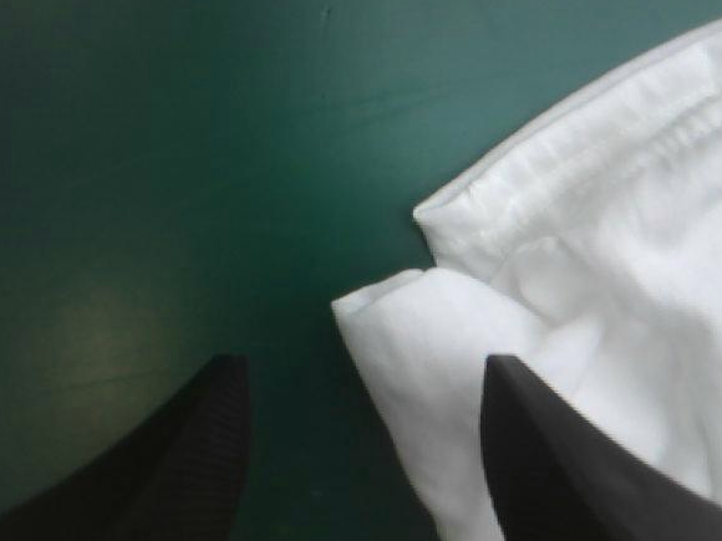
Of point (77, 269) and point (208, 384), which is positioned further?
point (77, 269)

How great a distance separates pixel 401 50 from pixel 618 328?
0.313 feet

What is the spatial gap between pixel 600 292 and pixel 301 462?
0.094 metres

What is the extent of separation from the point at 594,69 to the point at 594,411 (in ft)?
0.304

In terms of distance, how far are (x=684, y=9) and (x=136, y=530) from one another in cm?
17.7

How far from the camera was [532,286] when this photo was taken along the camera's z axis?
166 millimetres

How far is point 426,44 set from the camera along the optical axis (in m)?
0.165

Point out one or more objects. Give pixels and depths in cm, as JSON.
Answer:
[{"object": "T-shirt", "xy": [619, 255], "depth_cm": 16.6}]

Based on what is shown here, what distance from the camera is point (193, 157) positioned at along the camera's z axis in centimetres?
16.7

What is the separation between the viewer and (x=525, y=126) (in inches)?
6.53

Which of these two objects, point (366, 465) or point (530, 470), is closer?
point (530, 470)

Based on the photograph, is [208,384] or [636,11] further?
[636,11]

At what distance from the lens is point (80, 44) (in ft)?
0.546

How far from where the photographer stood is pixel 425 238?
0.168 metres

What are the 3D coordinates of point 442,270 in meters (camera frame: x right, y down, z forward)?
(0.022, 0.000, 0.163)

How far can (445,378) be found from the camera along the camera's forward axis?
0.522 ft

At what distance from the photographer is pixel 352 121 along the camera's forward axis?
0.546 feet

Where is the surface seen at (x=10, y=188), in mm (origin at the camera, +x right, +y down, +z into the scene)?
(-95, -23, 169)
